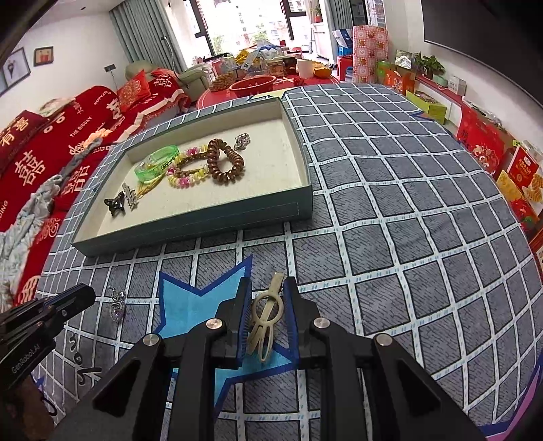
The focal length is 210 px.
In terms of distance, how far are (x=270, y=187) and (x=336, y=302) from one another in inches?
4.79

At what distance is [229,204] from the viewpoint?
14.7cm

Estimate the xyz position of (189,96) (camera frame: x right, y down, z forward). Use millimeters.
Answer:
(-883, -1568, 1935)

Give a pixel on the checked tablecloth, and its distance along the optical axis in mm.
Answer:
[407,237], 138 mm

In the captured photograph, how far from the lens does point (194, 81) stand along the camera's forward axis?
1.825m

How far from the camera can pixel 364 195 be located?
0.556 feet

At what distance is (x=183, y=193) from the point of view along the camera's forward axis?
0.720 ft

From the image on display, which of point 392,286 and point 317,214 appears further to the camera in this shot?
point 317,214

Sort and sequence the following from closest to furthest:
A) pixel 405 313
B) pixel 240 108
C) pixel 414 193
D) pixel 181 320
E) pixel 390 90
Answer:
pixel 405 313 → pixel 181 320 → pixel 414 193 → pixel 240 108 → pixel 390 90

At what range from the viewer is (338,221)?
0.161m

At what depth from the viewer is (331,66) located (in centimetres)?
240.9

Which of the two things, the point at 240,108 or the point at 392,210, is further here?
the point at 240,108

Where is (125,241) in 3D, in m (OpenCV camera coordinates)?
(-0.143, 0.010, 0.177)

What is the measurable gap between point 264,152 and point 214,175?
68 mm

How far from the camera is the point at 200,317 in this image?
138 mm

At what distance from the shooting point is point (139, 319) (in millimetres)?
144

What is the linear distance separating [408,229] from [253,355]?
15.0 cm

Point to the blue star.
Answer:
[190,305]

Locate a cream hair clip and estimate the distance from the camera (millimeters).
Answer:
(266, 320), 119 millimeters

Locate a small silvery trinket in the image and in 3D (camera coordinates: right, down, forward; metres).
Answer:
(117, 302), at (-0.145, 0.069, 0.158)

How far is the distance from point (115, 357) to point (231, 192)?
19.8cm
